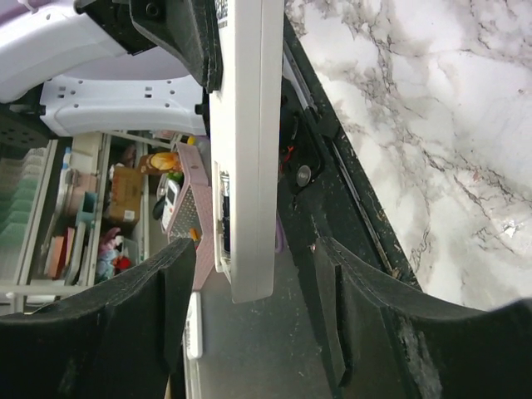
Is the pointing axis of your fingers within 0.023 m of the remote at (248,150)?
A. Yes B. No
B. No
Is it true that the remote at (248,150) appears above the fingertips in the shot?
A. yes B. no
A. yes
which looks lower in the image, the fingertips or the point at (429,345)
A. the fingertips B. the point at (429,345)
B. the point at (429,345)
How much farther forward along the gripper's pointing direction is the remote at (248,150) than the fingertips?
1.2 cm
